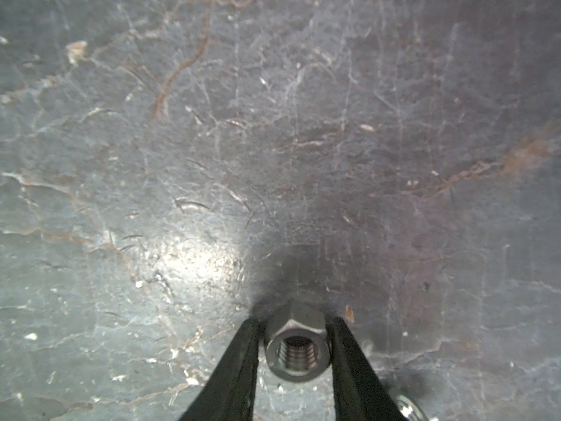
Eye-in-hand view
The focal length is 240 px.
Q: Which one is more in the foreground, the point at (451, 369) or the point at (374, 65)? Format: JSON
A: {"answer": "point at (374, 65)"}
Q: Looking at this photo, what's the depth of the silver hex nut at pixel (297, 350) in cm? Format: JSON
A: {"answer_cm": 9.5}
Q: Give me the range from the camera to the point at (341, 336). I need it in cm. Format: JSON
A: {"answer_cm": 8.2}
